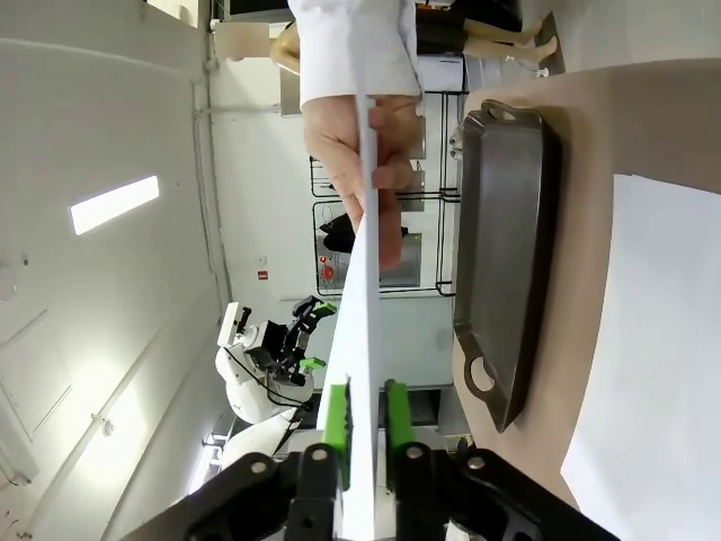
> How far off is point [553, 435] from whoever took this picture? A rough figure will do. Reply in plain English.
Maybe 0.4 m.
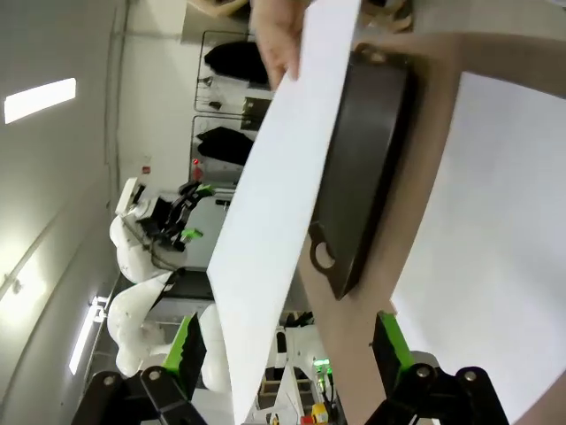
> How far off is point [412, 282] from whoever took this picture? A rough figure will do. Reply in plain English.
Maybe 0.4 m.
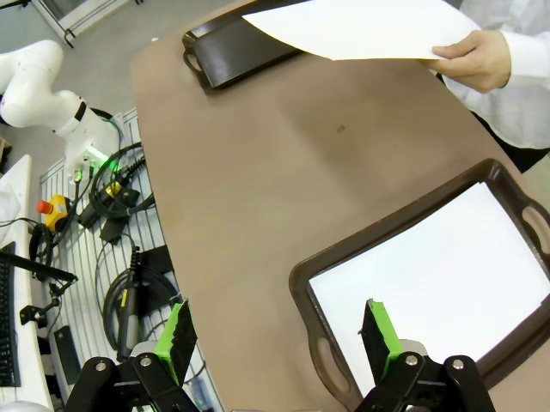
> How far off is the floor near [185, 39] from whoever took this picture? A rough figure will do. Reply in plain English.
Maybe 0.7 m.
